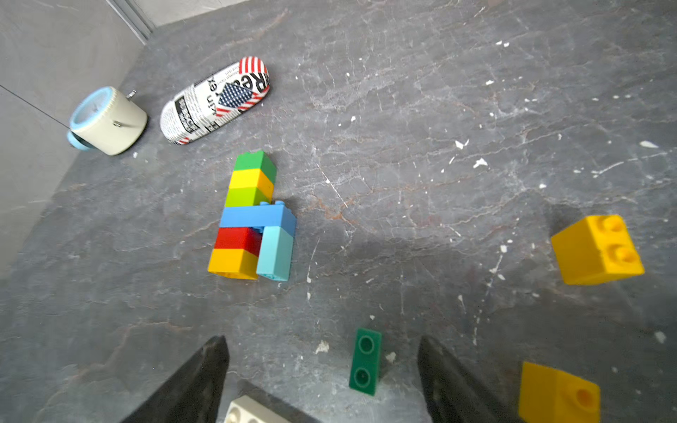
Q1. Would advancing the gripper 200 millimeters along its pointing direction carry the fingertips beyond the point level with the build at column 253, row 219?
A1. Yes

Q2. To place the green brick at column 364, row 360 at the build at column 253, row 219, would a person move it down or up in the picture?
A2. up

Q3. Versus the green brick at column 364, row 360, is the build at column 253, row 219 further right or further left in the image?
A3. left

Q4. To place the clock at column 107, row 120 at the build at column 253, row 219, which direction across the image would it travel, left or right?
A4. right

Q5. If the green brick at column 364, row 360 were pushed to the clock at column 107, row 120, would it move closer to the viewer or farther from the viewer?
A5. farther

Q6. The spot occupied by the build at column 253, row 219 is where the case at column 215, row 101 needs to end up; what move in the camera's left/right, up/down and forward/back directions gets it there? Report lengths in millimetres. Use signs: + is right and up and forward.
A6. [+72, -135, -83]

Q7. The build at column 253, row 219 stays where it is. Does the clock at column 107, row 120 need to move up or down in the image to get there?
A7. down

